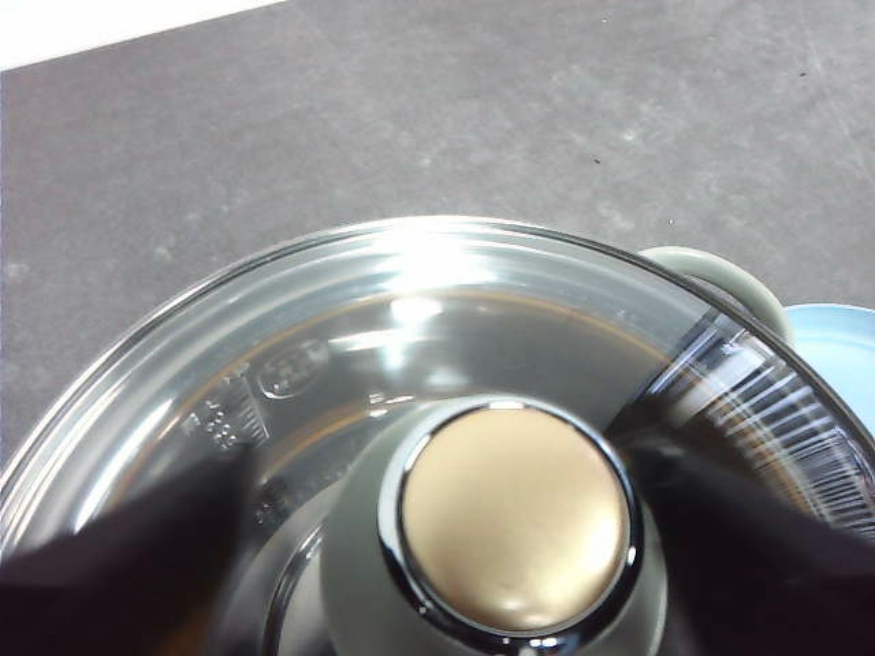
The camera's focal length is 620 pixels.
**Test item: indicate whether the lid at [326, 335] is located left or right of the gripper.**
left

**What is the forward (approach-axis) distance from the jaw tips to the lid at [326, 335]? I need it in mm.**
about 78 millimeters

